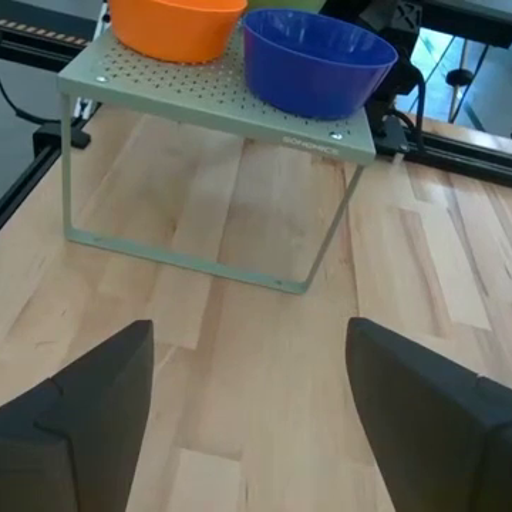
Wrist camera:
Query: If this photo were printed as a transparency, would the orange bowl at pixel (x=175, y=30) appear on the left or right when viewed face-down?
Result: right
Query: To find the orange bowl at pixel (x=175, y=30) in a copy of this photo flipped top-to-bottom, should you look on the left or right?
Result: left
